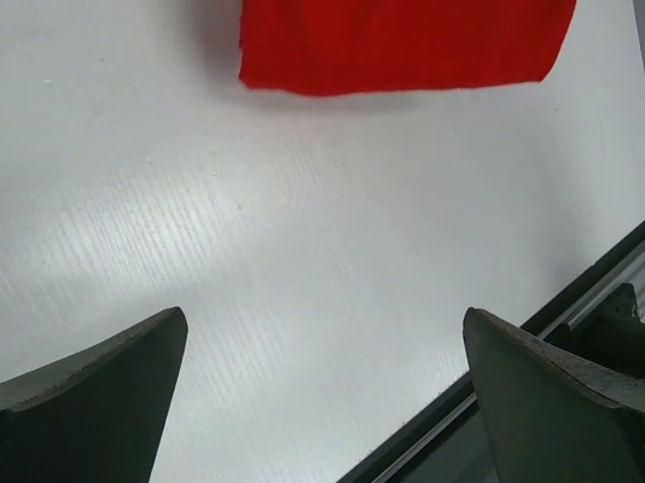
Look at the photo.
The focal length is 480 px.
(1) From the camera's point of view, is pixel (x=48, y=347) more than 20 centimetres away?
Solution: Yes.
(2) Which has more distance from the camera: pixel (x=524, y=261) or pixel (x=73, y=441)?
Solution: Pixel (x=524, y=261), by depth.
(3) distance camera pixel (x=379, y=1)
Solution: Roughly 23.3 centimetres.
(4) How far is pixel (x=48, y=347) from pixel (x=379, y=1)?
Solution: Roughly 24.0 centimetres.
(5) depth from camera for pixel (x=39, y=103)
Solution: Approximately 24.2 centimetres.
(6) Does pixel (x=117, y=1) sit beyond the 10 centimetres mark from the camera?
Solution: Yes.
